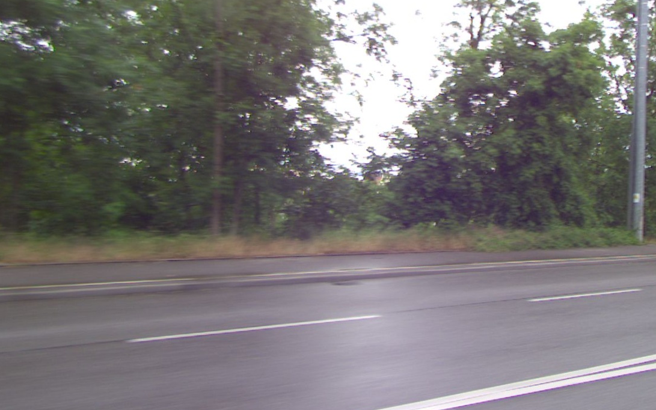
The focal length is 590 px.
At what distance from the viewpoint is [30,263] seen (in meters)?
11.4

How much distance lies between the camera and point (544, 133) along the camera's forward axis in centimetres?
1855

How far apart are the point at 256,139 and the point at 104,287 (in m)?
6.50

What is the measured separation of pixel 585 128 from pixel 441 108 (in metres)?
5.90

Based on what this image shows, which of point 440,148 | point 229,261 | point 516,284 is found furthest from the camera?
point 440,148

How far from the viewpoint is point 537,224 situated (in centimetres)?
2018

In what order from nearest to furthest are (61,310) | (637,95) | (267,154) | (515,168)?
(61,310)
(267,154)
(515,168)
(637,95)

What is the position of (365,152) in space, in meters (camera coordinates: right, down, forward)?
(1.30, -1.68, 19.81)

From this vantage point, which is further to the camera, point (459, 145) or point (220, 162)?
point (459, 145)

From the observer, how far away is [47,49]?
1216 cm

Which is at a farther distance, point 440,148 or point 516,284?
point 440,148

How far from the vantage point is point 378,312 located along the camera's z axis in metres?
7.71

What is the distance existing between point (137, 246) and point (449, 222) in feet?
30.7

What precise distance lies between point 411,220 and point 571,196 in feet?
23.3

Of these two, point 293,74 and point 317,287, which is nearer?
point 317,287

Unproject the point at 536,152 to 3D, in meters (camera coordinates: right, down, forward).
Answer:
(6.96, -1.67, 19.19)

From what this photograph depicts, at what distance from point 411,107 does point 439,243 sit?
4.37 m

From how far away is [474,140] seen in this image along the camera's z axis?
18.7m

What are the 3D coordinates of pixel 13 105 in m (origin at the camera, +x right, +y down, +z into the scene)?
(-6.70, -2.06, 13.63)

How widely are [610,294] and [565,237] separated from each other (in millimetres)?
9954

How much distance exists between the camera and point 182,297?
897 cm

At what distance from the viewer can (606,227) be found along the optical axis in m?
20.1

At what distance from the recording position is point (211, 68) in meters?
17.4
